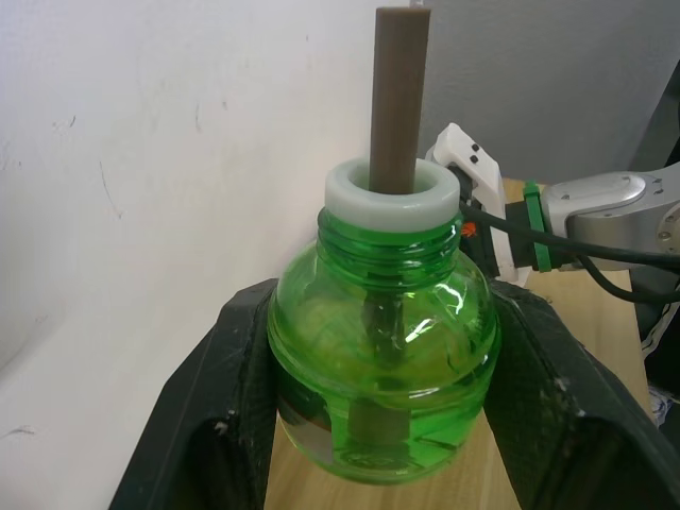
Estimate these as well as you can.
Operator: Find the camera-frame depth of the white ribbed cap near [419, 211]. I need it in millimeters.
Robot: 62 millimeters
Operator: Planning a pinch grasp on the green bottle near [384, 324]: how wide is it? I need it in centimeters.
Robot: 4.0 centimeters
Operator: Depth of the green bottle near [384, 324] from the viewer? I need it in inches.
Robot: 2.6 inches
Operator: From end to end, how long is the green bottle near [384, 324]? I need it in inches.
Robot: 2.3 inches
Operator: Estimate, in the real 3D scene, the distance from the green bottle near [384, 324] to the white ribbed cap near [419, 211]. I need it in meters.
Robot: 0.019 meters
